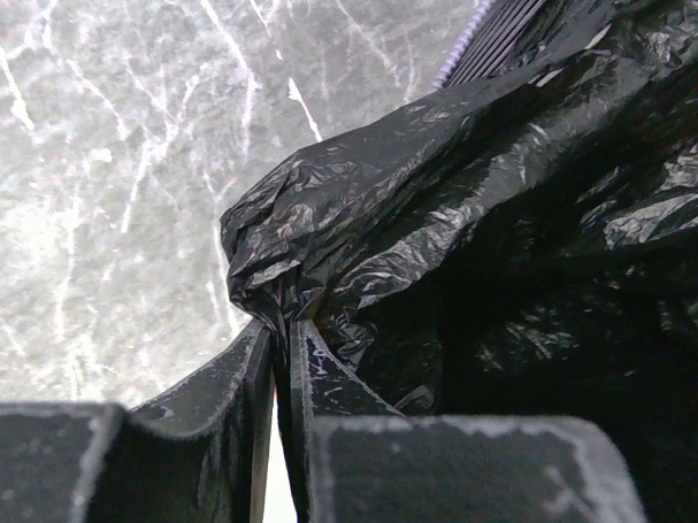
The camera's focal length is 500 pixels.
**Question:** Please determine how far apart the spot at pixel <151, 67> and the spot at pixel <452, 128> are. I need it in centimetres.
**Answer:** 37.7cm

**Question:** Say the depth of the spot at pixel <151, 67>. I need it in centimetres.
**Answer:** 42.7cm

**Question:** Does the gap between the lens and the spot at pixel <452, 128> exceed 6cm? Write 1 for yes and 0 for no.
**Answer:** 1

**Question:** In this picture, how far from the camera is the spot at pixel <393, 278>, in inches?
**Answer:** 5.4in

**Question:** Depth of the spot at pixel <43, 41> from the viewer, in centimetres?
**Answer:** 40.8cm

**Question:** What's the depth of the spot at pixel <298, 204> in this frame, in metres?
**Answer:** 0.142m

